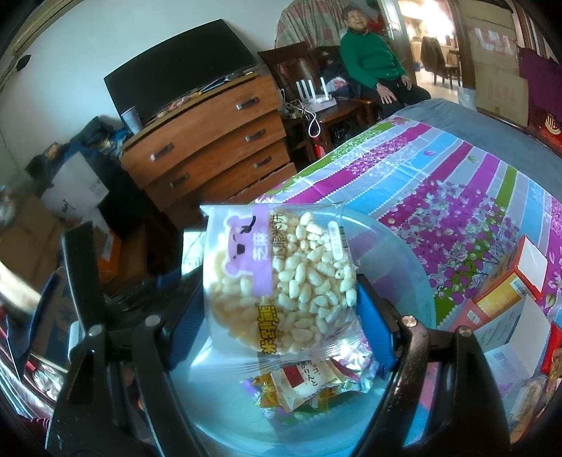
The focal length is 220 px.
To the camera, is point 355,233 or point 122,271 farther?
point 122,271

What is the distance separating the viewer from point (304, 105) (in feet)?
4.143

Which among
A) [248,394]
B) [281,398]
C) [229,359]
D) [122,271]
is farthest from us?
[122,271]

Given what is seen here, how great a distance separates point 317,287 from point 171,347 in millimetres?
71

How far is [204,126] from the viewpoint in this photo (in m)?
0.845

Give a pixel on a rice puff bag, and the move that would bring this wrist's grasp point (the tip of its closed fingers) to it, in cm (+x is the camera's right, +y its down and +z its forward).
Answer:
(281, 281), offset (0.1, -0.8, -2.9)

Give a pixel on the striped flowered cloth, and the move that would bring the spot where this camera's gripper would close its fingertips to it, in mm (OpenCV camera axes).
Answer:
(456, 196), offset (439, -100, 259)

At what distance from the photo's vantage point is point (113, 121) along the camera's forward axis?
0.926 m

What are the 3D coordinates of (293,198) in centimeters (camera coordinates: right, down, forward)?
(4.4, -6.4, 56.2)

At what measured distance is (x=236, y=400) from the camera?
25.7 cm

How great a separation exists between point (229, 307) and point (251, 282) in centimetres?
1.6

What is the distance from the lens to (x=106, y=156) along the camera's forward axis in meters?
0.814

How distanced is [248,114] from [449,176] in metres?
0.859

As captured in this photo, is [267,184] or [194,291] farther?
[267,184]

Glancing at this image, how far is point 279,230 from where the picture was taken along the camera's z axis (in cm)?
11.2

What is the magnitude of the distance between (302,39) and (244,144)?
44.91 inches

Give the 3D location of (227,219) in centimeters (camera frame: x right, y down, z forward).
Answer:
(-2.7, -0.2, 11.5)

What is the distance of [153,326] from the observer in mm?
67

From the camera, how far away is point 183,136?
2.686 feet
